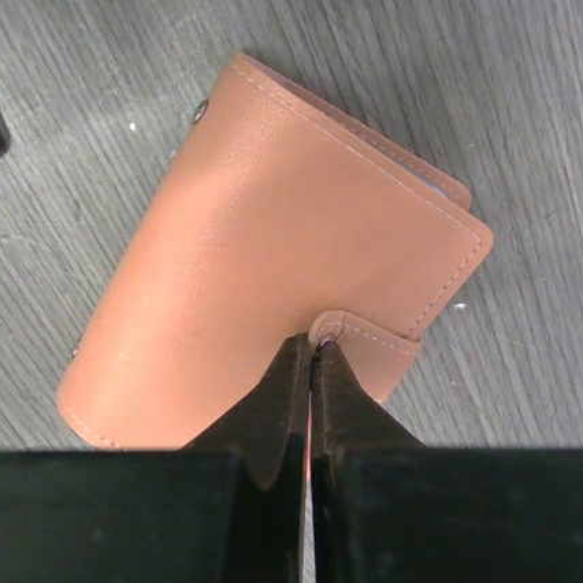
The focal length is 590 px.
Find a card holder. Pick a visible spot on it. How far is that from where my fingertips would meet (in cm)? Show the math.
Where the fingertips would meet: at (307, 353), depth ≈ 14.9 cm
Card holder: at (308, 236), depth ≈ 14.1 cm
Forward = object depth - fingertip depth = 14.1 - 14.9 = -0.8 cm
Right of the fingertips ≈ 0.0 cm
Down from the fingertips ≈ -2.9 cm
Distance = √(forward² + right² + down²) = √((-0.8)² + 0.0² + (-2.9)²) = 3.0 cm
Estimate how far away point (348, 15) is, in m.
0.142
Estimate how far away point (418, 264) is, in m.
0.146
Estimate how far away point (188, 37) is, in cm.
14.1
